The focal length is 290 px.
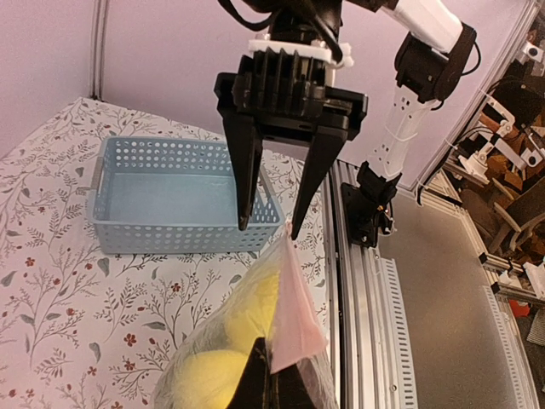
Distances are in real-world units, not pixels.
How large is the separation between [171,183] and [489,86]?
83.0 centimetres

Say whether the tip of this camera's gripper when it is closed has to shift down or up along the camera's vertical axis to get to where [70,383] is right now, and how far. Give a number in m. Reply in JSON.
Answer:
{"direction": "down", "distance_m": 0.169}

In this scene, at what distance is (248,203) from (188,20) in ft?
2.062

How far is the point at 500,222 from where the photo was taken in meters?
1.429

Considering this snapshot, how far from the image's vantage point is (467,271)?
0.644m

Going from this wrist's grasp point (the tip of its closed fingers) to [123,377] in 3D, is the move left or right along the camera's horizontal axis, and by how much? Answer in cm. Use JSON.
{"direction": "left", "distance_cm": 17.9}

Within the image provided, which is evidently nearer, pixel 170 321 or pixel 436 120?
pixel 170 321

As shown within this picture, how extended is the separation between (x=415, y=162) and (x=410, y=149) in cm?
4.7

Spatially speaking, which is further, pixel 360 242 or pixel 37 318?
pixel 360 242

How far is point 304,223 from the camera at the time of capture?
583 mm

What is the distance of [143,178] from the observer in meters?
0.526

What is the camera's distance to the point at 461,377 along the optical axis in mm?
403

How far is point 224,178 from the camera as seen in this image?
1.969ft

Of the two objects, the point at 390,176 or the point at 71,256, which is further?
the point at 390,176

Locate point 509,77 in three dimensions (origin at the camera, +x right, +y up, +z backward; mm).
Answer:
(645, 331, -548)

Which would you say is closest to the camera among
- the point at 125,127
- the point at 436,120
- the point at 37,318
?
the point at 37,318

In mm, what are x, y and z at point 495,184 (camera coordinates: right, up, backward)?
(1673, 116, -1712)

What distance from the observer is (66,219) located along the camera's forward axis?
404mm

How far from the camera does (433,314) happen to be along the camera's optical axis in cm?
50.3

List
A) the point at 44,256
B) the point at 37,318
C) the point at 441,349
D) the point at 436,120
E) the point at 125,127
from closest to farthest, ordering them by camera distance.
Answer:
1. the point at 37,318
2. the point at 44,256
3. the point at 441,349
4. the point at 125,127
5. the point at 436,120

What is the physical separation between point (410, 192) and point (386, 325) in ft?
1.671

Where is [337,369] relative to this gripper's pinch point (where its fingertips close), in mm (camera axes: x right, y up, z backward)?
(101, -201, -285)

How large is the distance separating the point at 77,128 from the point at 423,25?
2.302 ft

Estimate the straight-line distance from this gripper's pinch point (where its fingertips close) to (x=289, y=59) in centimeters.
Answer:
10.9

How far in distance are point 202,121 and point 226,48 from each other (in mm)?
219

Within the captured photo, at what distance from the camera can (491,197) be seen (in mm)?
1725

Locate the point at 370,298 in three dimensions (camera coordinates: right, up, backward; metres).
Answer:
(0.185, -0.181, -0.492)
